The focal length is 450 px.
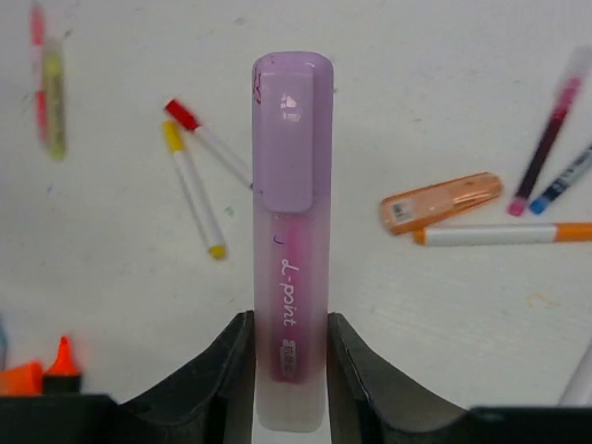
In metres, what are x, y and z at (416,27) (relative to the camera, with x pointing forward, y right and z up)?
(0.371, 0.097, 0.156)

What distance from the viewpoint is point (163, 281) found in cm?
34.1

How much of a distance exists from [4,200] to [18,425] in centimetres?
41.7

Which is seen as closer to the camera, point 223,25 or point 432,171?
point 432,171

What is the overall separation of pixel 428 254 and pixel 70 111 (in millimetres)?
322

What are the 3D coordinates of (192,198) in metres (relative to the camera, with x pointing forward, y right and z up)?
(0.347, -0.079, 0.018)

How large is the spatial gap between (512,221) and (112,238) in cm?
30.0

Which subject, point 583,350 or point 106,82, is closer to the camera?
point 583,350

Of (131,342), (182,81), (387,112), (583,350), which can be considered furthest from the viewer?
(182,81)

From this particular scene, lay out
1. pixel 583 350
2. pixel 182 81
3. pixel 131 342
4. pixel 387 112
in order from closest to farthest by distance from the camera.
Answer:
pixel 583 350
pixel 131 342
pixel 387 112
pixel 182 81

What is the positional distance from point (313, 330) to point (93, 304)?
26.5 centimetres

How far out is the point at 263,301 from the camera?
0.133m

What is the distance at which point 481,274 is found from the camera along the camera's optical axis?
0.311m

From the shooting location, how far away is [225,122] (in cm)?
37.1

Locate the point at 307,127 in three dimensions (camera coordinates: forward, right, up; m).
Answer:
(0.122, 0.003, 0.025)

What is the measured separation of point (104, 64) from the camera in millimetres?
404

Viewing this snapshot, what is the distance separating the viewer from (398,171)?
33.9 cm

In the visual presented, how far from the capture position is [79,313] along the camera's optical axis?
34.3 cm

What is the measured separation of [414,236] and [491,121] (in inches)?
4.22

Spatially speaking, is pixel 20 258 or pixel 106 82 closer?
pixel 20 258

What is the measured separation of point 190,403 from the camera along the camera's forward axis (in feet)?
0.239

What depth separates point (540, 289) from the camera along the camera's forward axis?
302mm

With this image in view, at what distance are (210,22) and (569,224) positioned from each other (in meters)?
0.327
